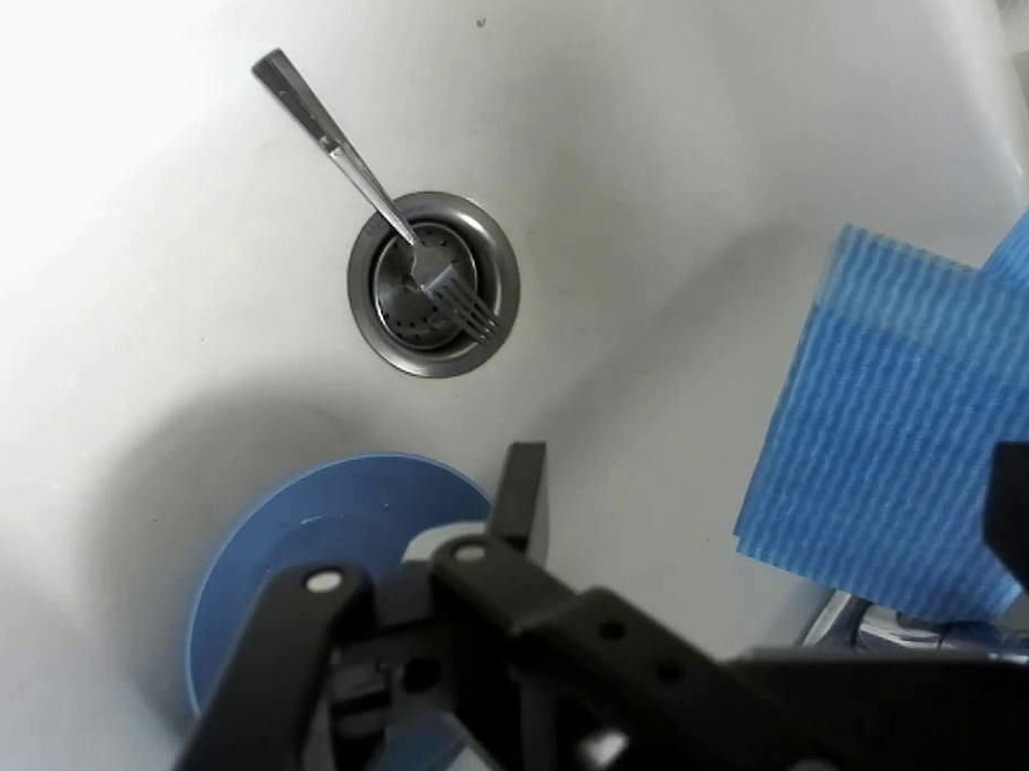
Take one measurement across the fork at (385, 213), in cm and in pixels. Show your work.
True span: about 20.5 cm
Endpoints: (260, 59), (493, 345)
Span in pixels = sqrt((493 - 260)^2 + (345 - 59)^2) = 369 px
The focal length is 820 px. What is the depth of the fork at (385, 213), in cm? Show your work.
Distance from the camera = focal length * true span / span in pixels = 820 * 20.5 / 369 = 45.6 cm
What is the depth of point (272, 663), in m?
0.09
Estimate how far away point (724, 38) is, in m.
0.56
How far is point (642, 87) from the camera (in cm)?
56.2
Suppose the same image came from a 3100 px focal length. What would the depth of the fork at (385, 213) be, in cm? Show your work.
Distance from the camera = focal length * true span / span in pixels = 3100 * 20.5 / 369 = 172.2 cm
